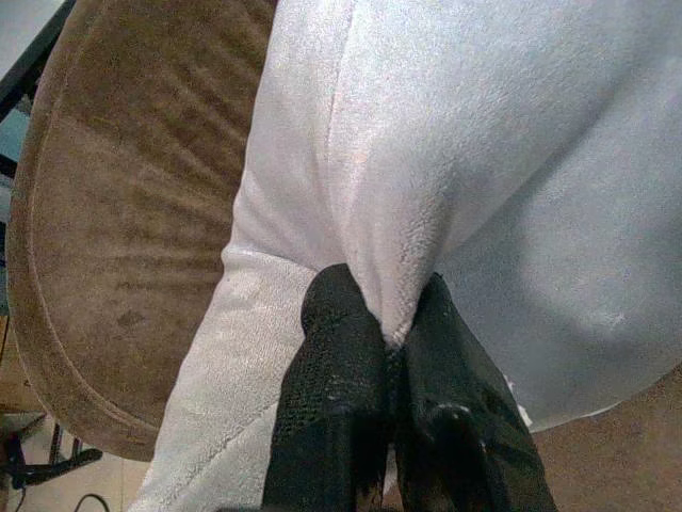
[request] Please report the distance between the lens and the pillow at [480, 161]. Roughly is fine.
[reply] 7 cm
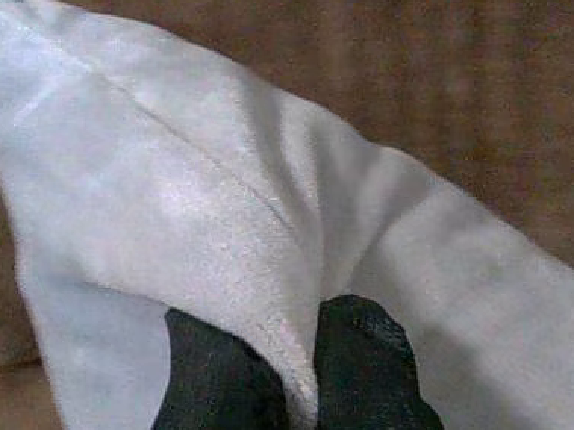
[request] Please report the distance between the lens and the pillow at [185, 194]. Roughly is fine.
[reply] 9 cm
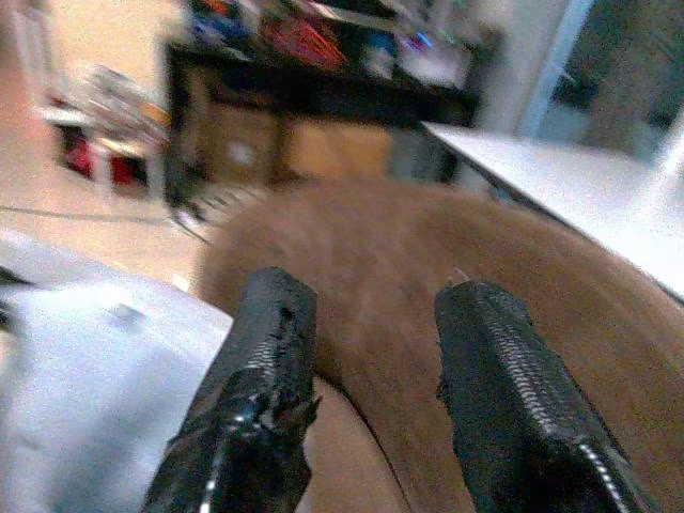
[request] Please report the distance between the lens and point [351, 226]. Roughly is fine.
[reply] 67 cm
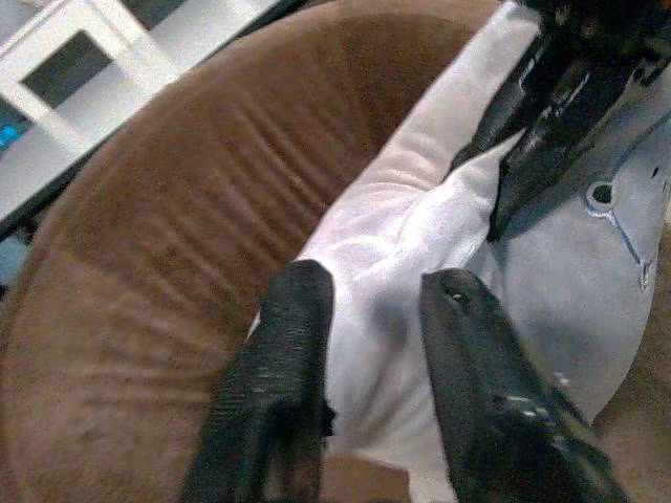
[request] Please report the distance between the lens and point [143, 427]. Roughly is fine.
[reply] 53 cm
